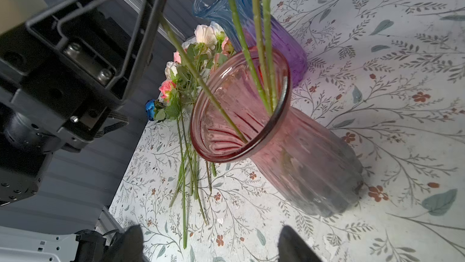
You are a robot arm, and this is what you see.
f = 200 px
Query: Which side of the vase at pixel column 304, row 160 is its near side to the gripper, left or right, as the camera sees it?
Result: Left
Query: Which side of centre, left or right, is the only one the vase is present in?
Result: Right
